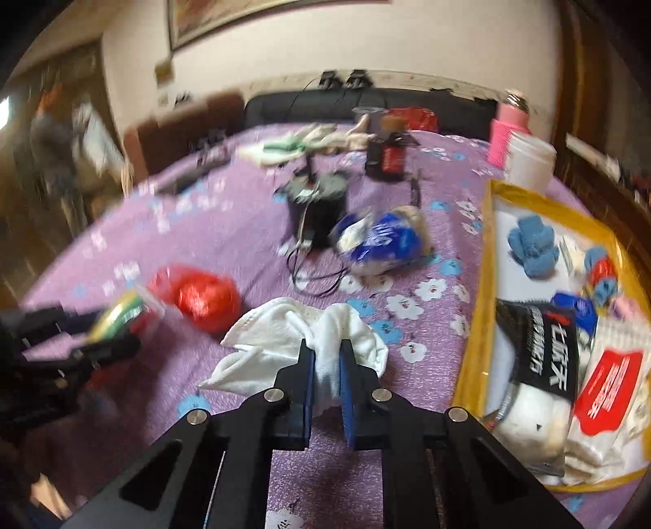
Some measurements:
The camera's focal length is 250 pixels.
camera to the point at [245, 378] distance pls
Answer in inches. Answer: Its depth is about 4.4 inches.
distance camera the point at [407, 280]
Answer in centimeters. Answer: Its depth is about 19.5 centimeters.
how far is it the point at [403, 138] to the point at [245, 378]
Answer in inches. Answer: ~13.3 inches
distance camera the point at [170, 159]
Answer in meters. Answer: Maybe 1.158 meters.
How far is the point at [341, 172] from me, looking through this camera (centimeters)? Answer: The camera is 22.9 centimeters from the point at [341, 172].
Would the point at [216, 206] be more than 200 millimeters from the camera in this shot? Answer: yep
